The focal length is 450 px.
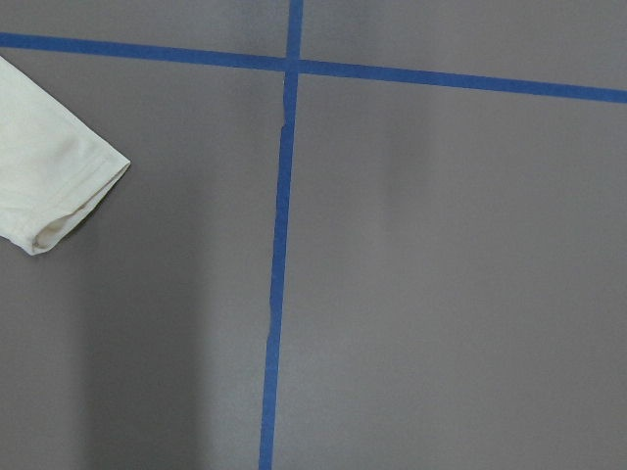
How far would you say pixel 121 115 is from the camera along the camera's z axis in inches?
12.88

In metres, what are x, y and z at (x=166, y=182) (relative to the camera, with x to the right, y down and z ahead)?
(-0.109, -0.037, 0.332)

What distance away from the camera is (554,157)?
1.159 ft

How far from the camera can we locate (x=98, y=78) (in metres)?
0.325

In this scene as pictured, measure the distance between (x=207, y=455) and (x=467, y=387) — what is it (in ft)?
0.682

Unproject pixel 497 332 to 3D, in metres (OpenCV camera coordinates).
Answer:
(0.144, 0.078, 0.356)

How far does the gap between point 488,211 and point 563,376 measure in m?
0.147

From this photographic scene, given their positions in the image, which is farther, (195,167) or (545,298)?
(545,298)

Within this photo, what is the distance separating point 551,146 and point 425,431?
0.244 meters

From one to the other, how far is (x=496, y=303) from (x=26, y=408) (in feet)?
1.188

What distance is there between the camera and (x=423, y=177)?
0.346 m

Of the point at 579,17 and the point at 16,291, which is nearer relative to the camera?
the point at 16,291

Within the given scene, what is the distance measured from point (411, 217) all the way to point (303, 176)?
0.089m

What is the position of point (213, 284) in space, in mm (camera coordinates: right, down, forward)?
(-76, 38, 337)

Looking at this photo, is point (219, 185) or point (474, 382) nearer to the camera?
point (219, 185)

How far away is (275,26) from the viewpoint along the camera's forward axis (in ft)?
1.091

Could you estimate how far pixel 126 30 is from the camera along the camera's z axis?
32.5 cm

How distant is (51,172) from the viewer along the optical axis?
323mm

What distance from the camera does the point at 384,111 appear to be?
34.2 cm

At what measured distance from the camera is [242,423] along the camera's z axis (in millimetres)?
344

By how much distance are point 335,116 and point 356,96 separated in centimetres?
2.1
